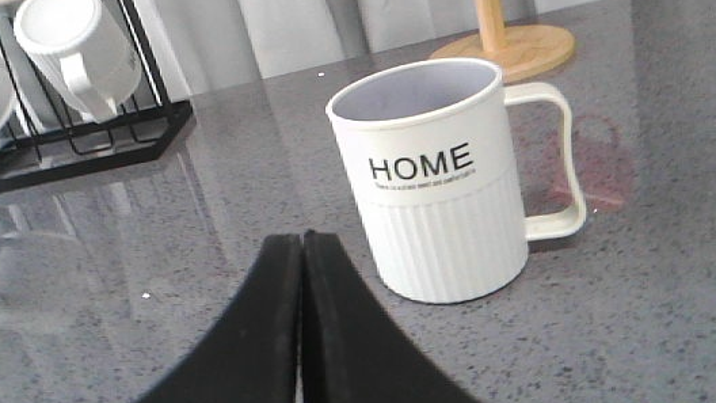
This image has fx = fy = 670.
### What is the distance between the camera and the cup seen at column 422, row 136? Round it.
Maybe 28 cm.

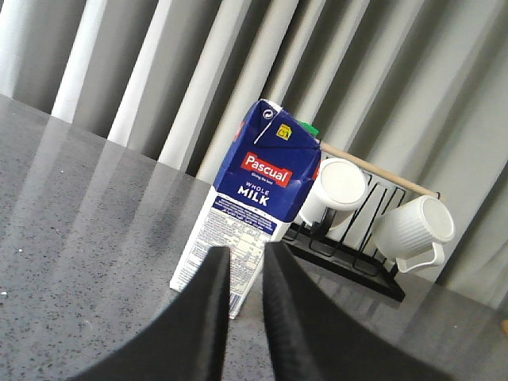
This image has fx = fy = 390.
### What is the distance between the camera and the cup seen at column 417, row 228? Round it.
Maybe 59 cm.

